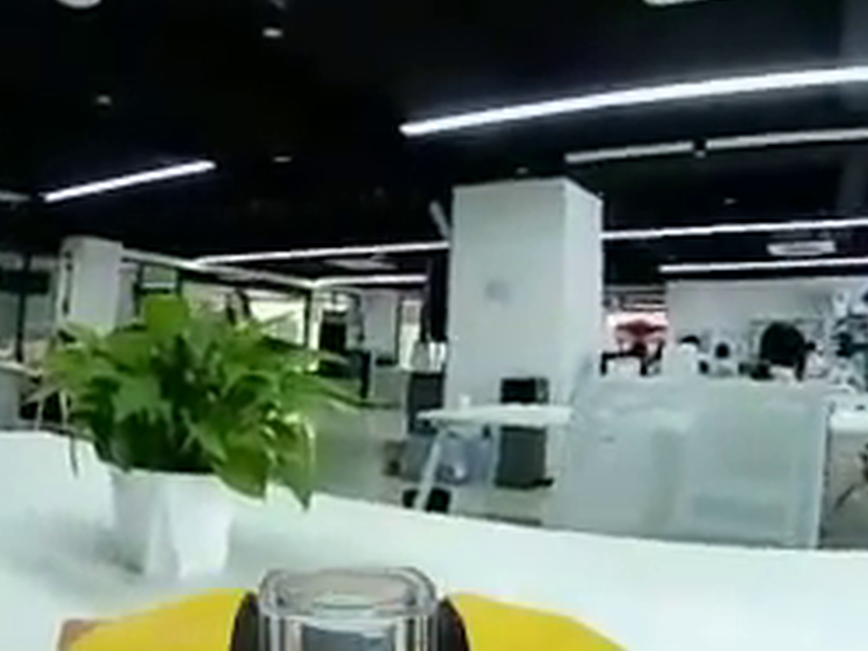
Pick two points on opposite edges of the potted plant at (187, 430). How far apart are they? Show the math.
Physical size ≈ 27.3 cm
Edges: (105, 463), (324, 378)
Size in the image = √((324 - 105)² + (463 - 378)²) = 235 px
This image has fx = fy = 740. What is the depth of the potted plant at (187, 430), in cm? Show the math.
Distance = focal length · physical size / size in the image = 740 · 27.3 / 235 = 86.0 cm
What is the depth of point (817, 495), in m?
0.88
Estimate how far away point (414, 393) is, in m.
5.01
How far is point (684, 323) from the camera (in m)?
4.93
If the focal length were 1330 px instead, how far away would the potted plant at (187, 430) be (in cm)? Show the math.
Distance = focal length · physical size / size in the image = 1330 · 27.3 / 235 = 154.5 cm
